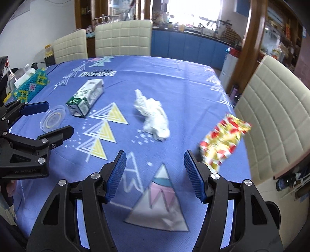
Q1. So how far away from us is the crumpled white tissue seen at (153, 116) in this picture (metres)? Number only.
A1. 0.210

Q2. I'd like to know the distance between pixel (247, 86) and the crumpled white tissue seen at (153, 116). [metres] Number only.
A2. 0.490

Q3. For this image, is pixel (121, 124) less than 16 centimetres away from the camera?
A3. Nope.

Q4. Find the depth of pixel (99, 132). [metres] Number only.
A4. 0.217

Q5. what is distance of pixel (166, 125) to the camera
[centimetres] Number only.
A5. 21.4

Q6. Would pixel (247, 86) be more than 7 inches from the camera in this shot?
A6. Yep.

